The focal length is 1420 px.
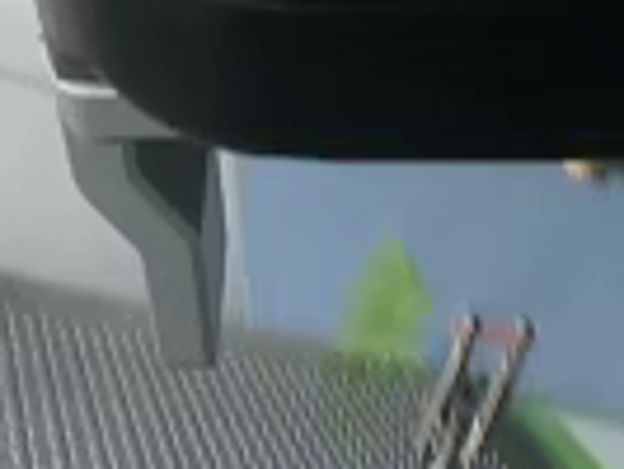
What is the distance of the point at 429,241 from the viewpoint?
4.272ft

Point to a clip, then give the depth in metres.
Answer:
(448, 457), 0.563 metres

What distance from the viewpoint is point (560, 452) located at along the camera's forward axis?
3.045 ft

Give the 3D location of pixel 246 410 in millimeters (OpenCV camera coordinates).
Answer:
(-38, 102, 822)

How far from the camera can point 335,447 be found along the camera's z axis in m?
0.814

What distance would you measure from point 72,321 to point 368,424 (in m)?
0.190

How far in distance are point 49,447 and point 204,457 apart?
8.6cm

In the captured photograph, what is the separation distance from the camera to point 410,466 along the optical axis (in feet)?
2.692

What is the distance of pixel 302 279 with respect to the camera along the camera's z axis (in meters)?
1.234

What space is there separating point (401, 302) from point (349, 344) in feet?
0.184

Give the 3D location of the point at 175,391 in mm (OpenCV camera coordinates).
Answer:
(-78, 90, 814)

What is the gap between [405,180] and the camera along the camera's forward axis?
53.35 inches

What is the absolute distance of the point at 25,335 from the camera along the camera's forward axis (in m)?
0.822

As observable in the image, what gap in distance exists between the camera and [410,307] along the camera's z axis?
1.027 m
